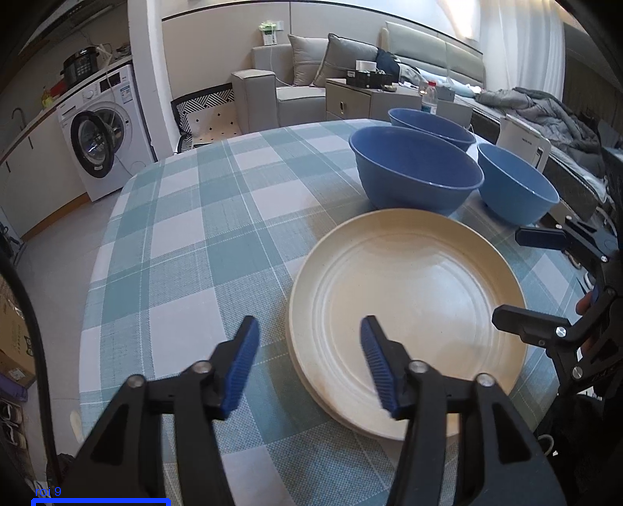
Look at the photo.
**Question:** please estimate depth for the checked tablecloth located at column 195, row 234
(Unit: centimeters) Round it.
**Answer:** About 27 cm

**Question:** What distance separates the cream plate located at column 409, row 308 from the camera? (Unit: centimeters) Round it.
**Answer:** About 19 cm

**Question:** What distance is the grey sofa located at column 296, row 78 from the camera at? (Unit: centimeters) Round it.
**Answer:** About 146 cm

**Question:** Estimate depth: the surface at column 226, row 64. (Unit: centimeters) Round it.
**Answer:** About 137 cm

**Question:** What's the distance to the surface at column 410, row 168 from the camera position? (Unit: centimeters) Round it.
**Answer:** About 31 cm

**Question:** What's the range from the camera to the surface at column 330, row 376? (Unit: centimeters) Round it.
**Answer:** About 15 cm

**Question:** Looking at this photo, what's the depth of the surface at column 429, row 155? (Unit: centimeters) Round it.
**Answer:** About 29 cm

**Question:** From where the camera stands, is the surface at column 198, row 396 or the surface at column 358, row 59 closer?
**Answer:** The surface at column 198, row 396

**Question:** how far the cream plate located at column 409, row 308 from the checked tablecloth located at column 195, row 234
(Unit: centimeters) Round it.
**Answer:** About 25 cm

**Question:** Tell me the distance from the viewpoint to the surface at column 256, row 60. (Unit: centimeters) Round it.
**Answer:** About 135 cm

